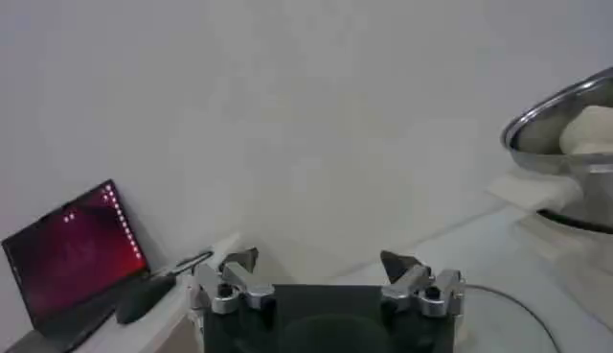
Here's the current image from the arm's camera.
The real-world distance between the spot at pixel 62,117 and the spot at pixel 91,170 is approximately 13.9 centimeters.
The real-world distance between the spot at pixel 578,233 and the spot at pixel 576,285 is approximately 10.5 centimeters.
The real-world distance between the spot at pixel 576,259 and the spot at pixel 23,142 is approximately 108.1 centimeters.
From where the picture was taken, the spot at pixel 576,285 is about 35.0 centimeters away.
